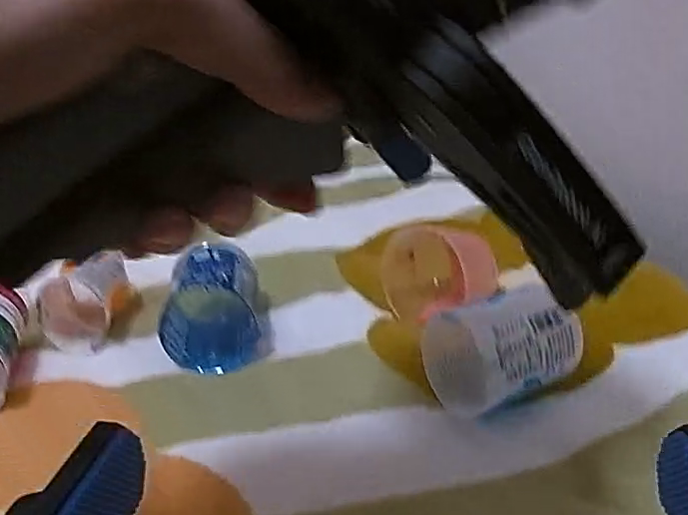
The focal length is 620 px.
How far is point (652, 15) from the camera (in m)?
0.595
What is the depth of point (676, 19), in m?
0.568
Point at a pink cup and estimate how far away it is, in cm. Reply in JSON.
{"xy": [436, 274], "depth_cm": 48.5}
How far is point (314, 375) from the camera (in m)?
0.410
